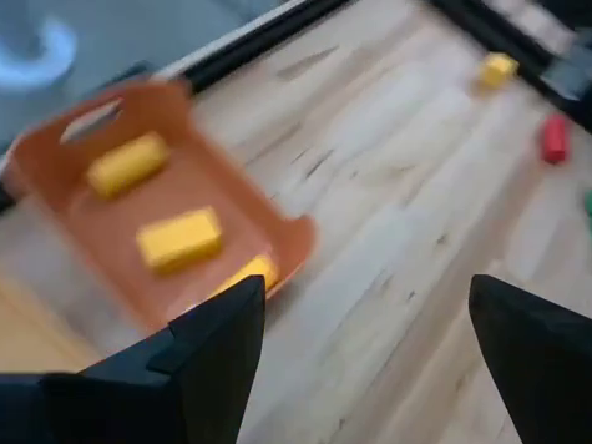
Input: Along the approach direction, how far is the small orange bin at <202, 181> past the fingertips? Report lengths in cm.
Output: 27.7 cm
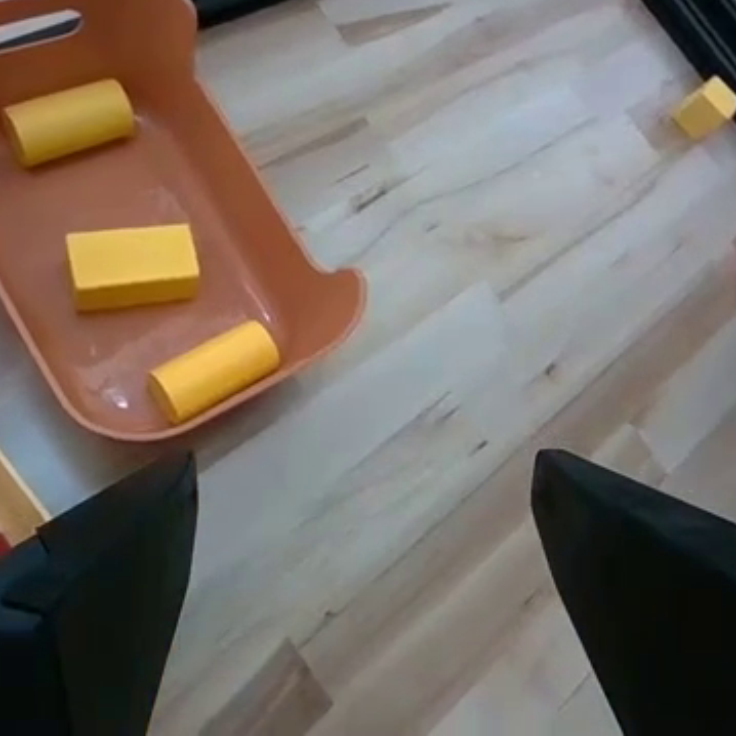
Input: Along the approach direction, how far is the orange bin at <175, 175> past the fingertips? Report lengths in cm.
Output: 28.9 cm
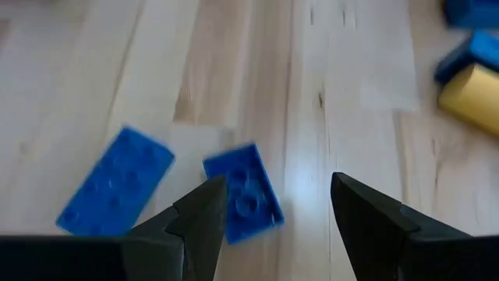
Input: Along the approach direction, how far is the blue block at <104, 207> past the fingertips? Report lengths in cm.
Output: 1.7 cm
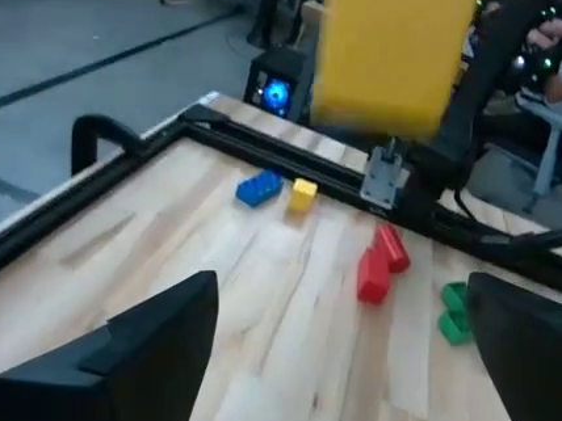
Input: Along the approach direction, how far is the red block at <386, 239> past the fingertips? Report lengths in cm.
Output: 41.0 cm
